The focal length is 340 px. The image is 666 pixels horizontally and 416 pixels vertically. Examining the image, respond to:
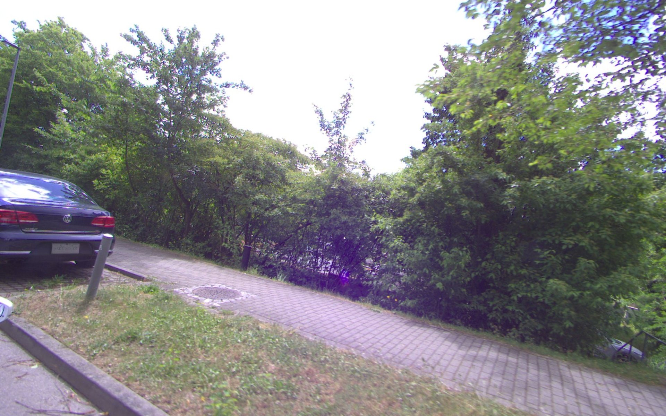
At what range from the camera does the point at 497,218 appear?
6398mm

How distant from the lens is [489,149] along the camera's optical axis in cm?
767

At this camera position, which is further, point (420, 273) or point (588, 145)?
point (420, 273)

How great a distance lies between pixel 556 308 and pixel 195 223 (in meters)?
10.4

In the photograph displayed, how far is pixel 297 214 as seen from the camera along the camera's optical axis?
8438mm

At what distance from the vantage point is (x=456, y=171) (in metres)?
6.23

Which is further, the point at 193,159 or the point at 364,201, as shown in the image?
the point at 193,159

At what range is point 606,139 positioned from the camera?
11.4ft

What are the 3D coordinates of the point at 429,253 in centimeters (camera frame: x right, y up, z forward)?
(168, -62, 604)

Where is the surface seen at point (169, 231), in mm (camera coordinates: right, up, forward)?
(-5574, -469, 11561)

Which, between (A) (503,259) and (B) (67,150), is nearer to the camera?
(A) (503,259)

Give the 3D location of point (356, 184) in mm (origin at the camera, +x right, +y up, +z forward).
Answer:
(502, 727, 7962)

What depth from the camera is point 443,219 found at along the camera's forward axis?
22.0ft

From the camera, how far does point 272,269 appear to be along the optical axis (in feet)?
32.6

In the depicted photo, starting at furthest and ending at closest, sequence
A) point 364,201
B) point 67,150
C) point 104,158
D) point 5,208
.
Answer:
point 67,150 → point 104,158 → point 364,201 → point 5,208

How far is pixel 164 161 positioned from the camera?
11.3 m

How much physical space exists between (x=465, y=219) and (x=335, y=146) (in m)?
4.04

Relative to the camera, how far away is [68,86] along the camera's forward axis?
52.8 ft

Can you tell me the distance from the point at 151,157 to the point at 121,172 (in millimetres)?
1326

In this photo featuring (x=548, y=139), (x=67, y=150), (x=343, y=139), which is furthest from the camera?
(x=67, y=150)

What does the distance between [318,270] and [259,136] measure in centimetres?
438

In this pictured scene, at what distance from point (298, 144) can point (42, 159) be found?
41.4ft

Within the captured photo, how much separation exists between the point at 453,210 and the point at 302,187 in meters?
4.02
